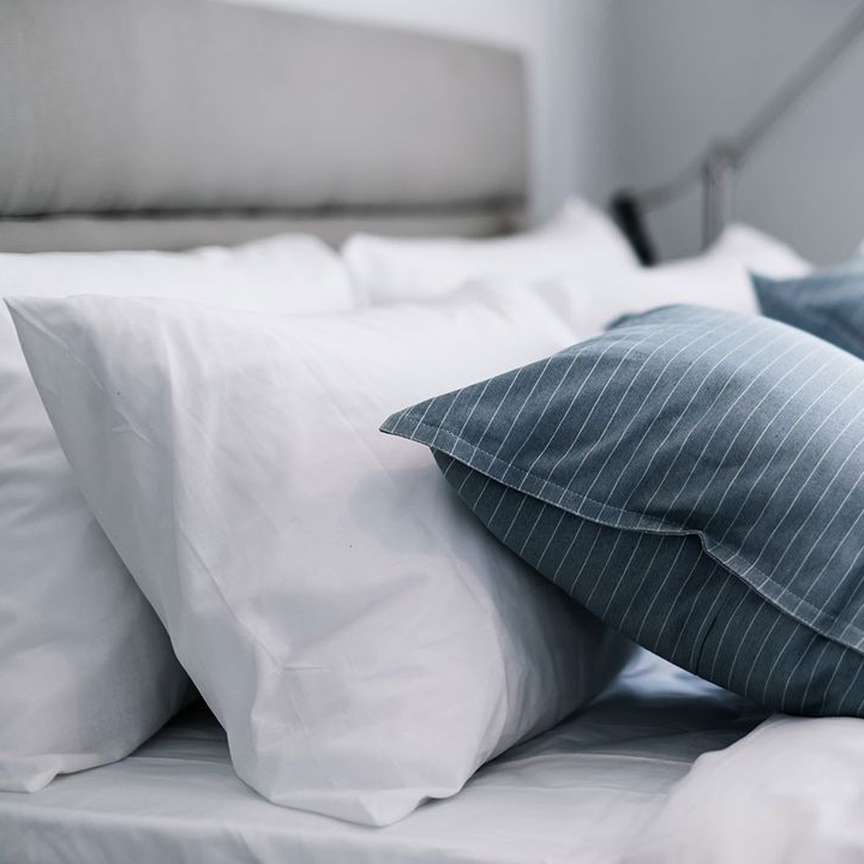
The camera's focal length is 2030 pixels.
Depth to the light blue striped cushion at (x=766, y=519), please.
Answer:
around 1.35 m
